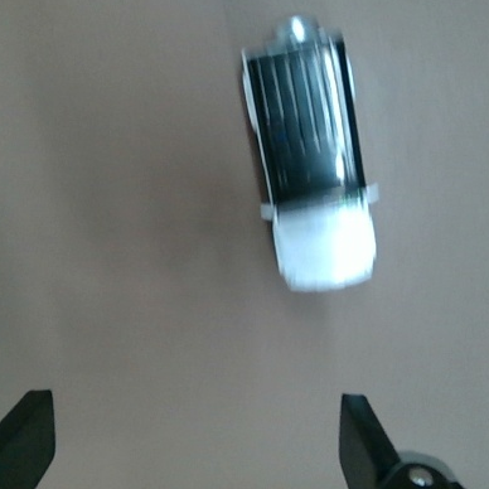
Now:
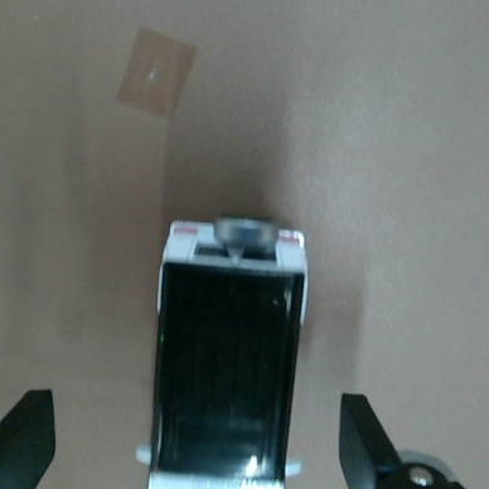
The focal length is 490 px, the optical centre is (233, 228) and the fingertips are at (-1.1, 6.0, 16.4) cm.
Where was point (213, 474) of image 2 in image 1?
[315, 192]
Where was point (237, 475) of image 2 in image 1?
[333, 183]
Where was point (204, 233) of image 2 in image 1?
[267, 44]
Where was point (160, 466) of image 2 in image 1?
[279, 197]
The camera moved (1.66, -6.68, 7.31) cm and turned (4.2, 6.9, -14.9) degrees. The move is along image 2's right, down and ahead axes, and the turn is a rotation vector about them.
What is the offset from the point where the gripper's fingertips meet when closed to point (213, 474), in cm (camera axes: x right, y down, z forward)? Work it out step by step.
Same point in image 1: (315, 192)
Lens distortion: small
With the camera's turn undone = (315, 192) rotated by (-4.2, -6.9, 14.9) degrees = (258, 242)
Disparity in y = 242 - 474 = -232 px
Pixels from centre = 242 - 228 = 14 px
Depth = (focal length × move down - pixels from centre × move ahead) / disparity = (490 × (-6.68) - 14 × 7.31) / (-232) = (-3273.2 - 102.34) / (-232) = -3375.54 / (-232) = 14.5 cm
Right of the camera = (x - centre x) × depth / focal length = (213 - 233) × 14.5 / 490 = -0.6 cm
Down from the camera = (y - centre y) × depth / focal length = (474 - 228) × 14.5 / 490 = 7.3 cm
Offset = (right, down, depth) - fingertips = (-0.6, 7.3, 14.5) - (-1.1, 6.0, 16.4) = (0.5, 1.3, -1.9) cm
Is that point where the fingertips would close? maybe
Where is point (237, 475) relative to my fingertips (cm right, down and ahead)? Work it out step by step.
Same point in image 1: (333, 183)
Lens distortion: small
With the camera's turn undone = (333, 183) rotated by (-4.2, -6.9, 14.9) degrees = (277, 238)
Disparity in y = 238 - 475 = -237 px
Pixels from centre = 238 - 228 = 10 px
Depth = (focal length × move down - pixels from centre × move ahead) / disparity = (490 × (-6.68) - 10 × 7.31) / (-237) = (-3273.2 - 73.1) / (-237) = -3346.3 / (-237) = 14.1 cm
Right of the camera = (x - centre x) × depth / focal length = (237 - 233) × 14.1 / 490 = 0.1 cm
Down from the camera = (y - centre y) × depth / focal length = (475 - 228) × 14.1 / 490 = 7.1 cm
Offset = (right, down, depth) - fingertips = (0.1, 7.1, 14.1) - (-1.1, 6.0, 16.4) = (1.2, 1.1, -2.3) cm
Is that point where the fingertips would close? yes
